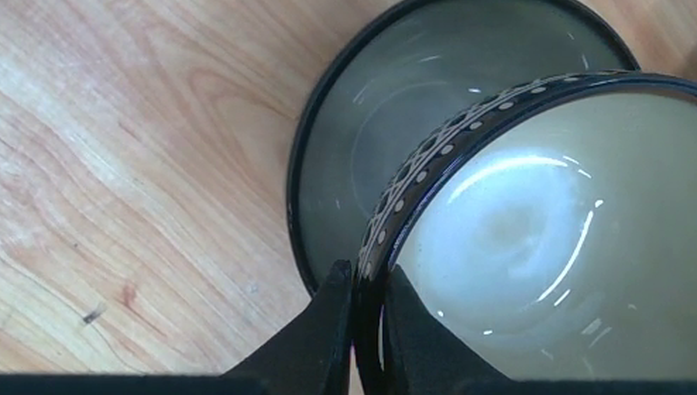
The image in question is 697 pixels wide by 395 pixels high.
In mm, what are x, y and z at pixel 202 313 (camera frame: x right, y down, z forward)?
(-56, 45, 237)

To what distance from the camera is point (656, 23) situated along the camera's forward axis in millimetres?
259

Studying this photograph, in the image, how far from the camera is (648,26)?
0.26 meters

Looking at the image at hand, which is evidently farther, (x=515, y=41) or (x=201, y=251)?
(x=201, y=251)

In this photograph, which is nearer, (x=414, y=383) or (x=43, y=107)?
(x=414, y=383)

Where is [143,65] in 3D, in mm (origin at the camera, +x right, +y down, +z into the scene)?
(-71, -46, 213)

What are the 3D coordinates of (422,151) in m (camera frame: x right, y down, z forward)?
(0.016, -0.010, 0.132)

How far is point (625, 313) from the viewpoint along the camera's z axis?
0.17 m

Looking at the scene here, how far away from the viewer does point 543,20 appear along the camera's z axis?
6.91 inches

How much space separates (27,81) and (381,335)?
6.20 inches

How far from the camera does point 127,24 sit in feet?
0.69

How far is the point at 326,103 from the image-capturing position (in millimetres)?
167

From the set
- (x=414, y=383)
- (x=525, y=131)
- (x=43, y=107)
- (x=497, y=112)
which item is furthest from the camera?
(x=43, y=107)

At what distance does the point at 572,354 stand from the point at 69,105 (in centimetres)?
18.2

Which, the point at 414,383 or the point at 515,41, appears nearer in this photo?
the point at 414,383

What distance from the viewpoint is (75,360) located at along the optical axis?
0.23m

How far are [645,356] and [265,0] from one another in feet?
0.56

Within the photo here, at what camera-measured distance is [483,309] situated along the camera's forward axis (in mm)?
179

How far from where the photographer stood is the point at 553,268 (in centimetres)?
18.1

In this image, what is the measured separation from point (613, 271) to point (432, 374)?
0.385ft

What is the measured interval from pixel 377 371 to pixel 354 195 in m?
0.07

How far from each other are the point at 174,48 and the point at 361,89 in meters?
0.08

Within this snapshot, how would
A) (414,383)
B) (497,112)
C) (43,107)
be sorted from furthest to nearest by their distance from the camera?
1. (43,107)
2. (497,112)
3. (414,383)
